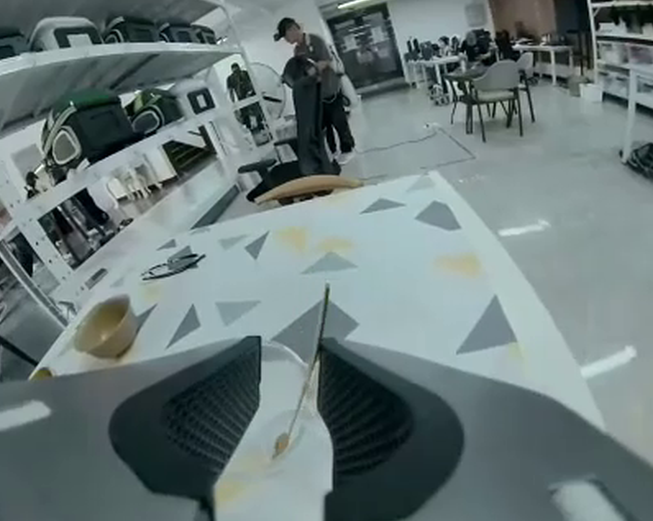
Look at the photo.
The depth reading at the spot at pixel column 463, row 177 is 175.9 centimeters.
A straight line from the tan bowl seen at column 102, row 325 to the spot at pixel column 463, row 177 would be 216.8 centimeters long.
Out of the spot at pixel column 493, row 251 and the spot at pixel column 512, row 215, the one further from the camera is the spot at pixel column 512, row 215.
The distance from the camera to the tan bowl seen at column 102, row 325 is 31.3 centimeters.
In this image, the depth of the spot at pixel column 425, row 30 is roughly 357.5 centimeters.
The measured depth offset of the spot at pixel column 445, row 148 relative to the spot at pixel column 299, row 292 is 190.7 centimeters.
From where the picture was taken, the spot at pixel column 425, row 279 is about 27.5 centimeters away.
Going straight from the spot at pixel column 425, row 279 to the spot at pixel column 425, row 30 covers 595.0 centimeters.
